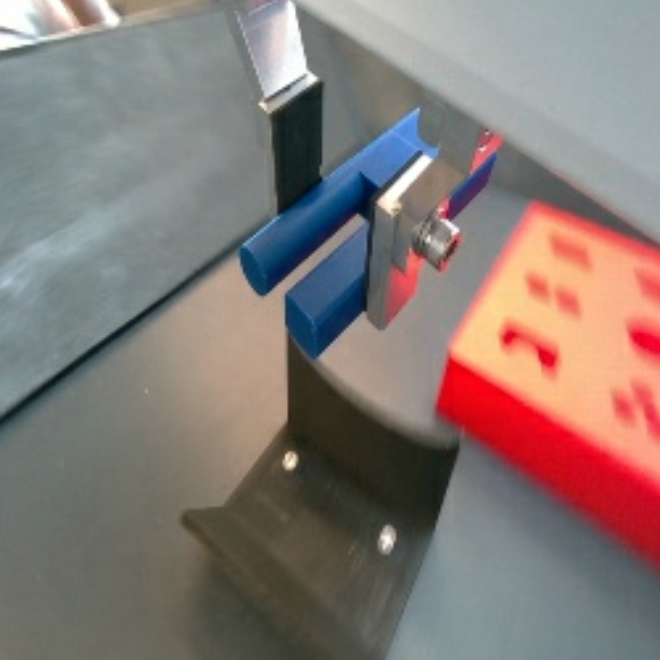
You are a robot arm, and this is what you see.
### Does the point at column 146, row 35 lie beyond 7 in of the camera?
Yep

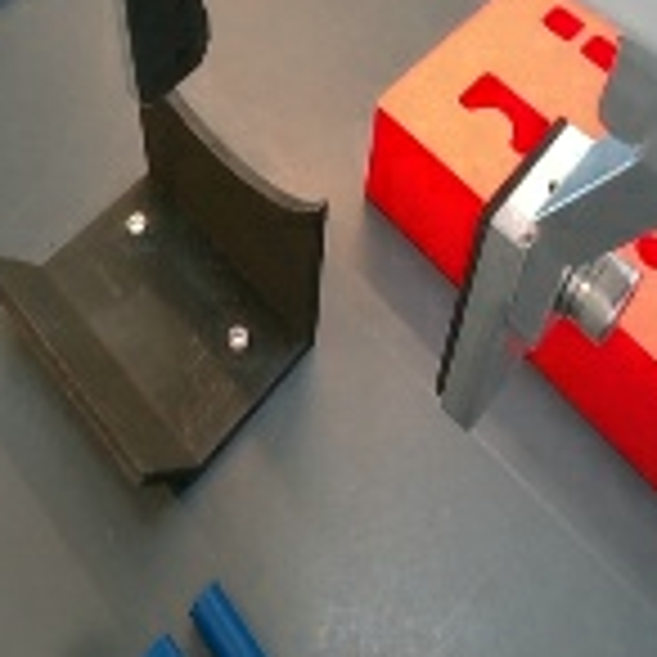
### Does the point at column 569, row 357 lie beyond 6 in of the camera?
Yep

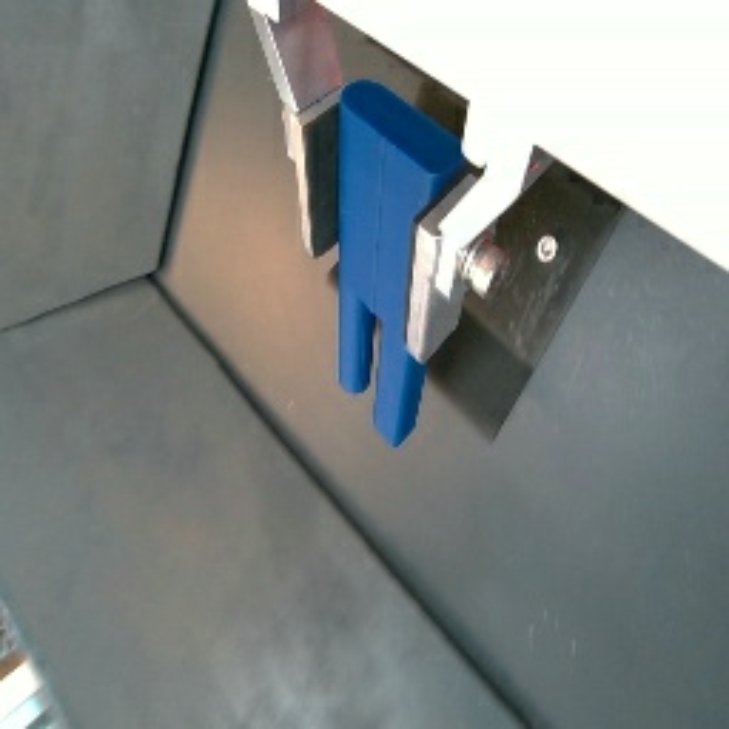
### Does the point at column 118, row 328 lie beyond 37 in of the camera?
Nope

